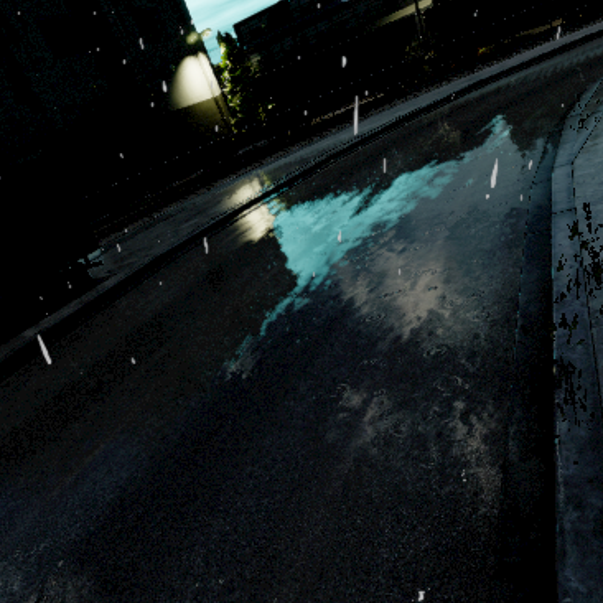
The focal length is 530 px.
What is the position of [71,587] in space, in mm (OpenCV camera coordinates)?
(-2065, 2580, 4547)

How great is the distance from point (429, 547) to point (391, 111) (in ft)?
101

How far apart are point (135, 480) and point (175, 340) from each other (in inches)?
165

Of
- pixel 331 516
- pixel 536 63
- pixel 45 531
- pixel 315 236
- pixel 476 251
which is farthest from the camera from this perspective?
pixel 536 63

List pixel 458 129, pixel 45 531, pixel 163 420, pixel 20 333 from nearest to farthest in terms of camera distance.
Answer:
pixel 45 531 < pixel 163 420 < pixel 20 333 < pixel 458 129

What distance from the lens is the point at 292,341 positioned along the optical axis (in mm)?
7741

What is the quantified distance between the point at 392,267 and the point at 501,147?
717cm

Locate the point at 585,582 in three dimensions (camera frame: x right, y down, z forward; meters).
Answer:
(1.53, 1.51, 2.54)

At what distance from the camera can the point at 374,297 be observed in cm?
812

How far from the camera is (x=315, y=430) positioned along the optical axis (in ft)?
17.7

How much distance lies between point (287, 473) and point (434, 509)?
1597 mm

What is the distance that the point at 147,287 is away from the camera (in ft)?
48.3

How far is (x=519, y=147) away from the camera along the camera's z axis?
1343cm

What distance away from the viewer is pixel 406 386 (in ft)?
18.1

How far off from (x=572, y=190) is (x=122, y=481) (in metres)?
7.68

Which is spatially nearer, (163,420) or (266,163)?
(163,420)

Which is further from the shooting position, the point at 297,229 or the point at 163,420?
the point at 297,229

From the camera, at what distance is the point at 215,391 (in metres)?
7.19

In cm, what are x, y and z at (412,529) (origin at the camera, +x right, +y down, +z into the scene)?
(83, 171, 368)

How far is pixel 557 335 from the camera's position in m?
4.80

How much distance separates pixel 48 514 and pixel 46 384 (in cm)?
486

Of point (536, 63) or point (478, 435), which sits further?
point (536, 63)

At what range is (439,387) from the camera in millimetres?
5254
